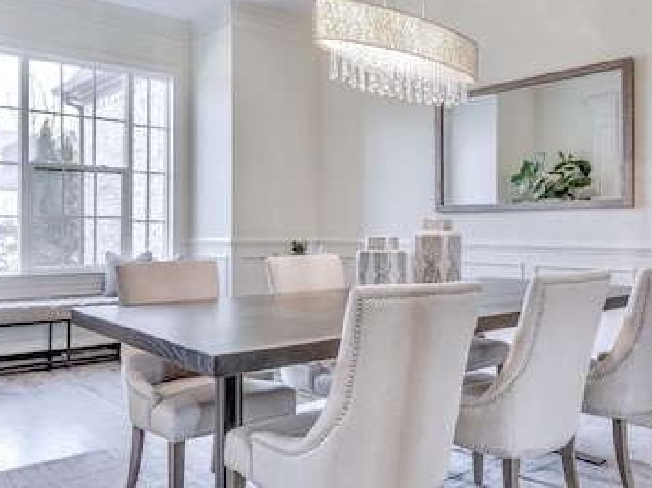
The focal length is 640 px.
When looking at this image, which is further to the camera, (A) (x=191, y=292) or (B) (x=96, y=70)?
(B) (x=96, y=70)

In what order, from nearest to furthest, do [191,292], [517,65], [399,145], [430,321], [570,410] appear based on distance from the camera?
[430,321]
[570,410]
[191,292]
[517,65]
[399,145]

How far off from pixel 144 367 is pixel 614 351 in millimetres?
1776

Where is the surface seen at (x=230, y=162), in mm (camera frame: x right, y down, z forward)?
(-824, -707, 5522)

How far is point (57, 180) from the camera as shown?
17.5 feet

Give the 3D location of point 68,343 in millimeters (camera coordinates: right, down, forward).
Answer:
(-1991, 773, 4977)

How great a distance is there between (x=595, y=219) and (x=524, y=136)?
73 centimetres

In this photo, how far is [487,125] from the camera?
4.47 meters

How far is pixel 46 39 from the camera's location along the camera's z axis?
5.17 meters

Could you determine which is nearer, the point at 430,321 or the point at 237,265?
the point at 430,321

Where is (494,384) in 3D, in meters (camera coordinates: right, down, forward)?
(0.53, 0.44, 2.02)

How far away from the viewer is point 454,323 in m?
1.63

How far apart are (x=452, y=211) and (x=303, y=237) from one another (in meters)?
1.72

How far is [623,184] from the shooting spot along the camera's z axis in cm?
375

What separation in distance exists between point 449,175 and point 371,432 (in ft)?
11.1

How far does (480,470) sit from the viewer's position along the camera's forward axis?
2.63m

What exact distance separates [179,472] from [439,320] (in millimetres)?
1089

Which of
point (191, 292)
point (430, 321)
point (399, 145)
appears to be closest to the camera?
point (430, 321)

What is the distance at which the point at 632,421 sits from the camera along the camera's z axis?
348cm

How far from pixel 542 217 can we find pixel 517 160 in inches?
16.8

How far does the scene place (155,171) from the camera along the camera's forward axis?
5.89 meters

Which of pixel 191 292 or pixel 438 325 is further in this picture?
pixel 191 292

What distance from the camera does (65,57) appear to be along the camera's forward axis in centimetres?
530
